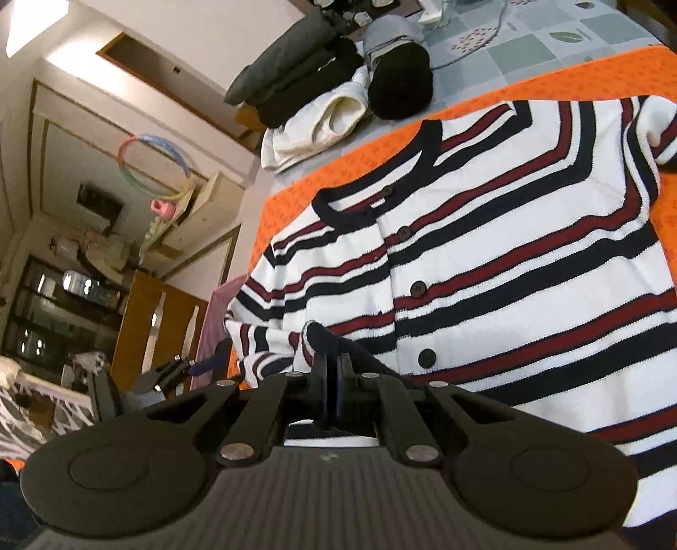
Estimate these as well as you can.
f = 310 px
The real-world distance between pixel (242, 201) and pixel (139, 236) is approximately 2.0 m.
Pixel (214, 199) sits 2.6 m from the camera.
Measured point to point, pixel (214, 199) and pixel (217, 189) are 0.1 m apart.
From the lens, pixel (139, 236) is about 3.7 m away.
